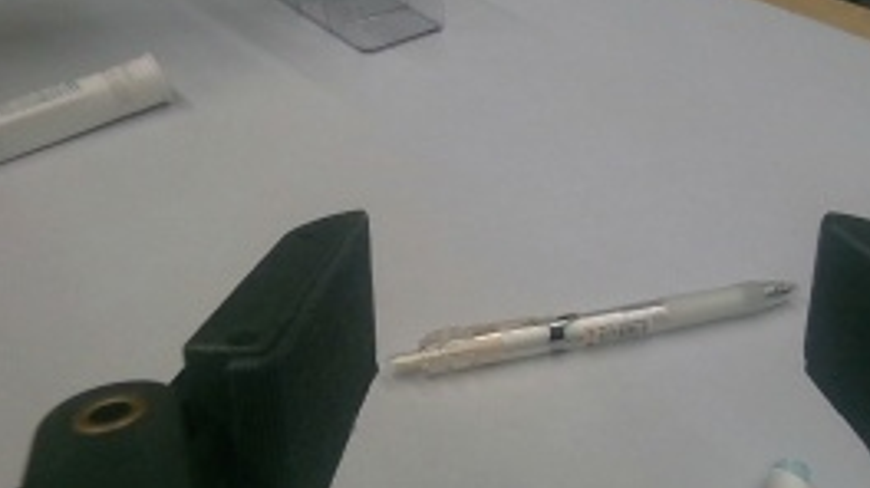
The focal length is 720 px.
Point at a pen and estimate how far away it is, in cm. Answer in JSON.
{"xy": [459, 347], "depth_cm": 24.1}
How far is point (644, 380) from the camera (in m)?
0.238
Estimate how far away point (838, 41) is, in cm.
44.4
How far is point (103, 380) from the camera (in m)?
0.234
